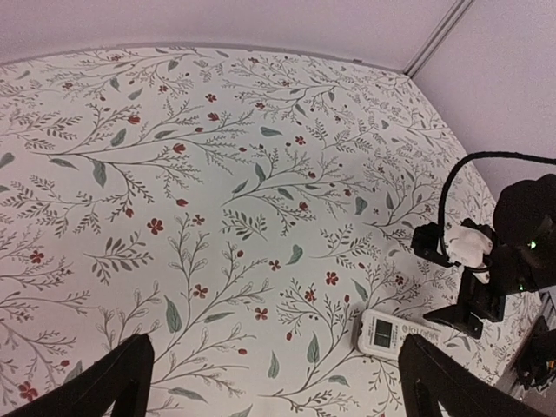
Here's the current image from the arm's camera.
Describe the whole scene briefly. A pale surface printed with red flowers and leafy stems fills most of the view. A white remote with a dark screen lies near the lower right, and a black mechanical device with a looping cable is at the right edge. Two dark gripper jaws show along the bottom.
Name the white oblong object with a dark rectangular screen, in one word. Remote
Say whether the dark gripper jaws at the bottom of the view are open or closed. Open, spread apart
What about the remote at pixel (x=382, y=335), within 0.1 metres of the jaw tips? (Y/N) N
